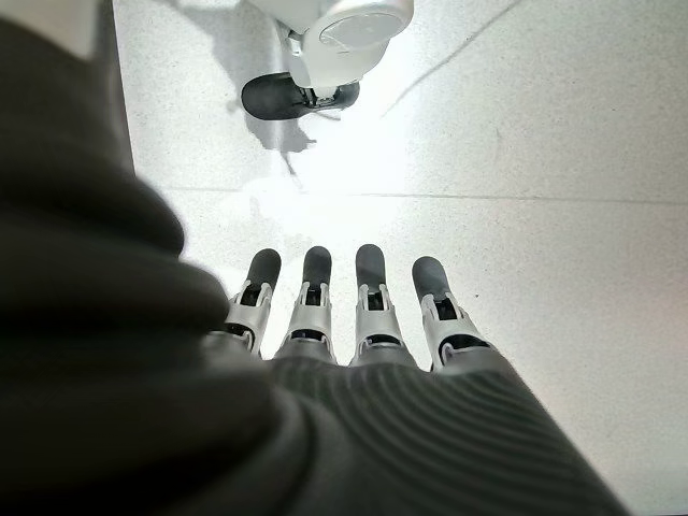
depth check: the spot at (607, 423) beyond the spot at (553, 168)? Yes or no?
Yes
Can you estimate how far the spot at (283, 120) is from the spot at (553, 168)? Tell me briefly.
About 17.7 in, straight-line.
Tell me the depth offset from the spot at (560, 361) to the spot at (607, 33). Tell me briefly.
Looks like -6.5 in.
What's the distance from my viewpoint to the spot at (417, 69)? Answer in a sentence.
It's roughly 19.3 in from the lens.
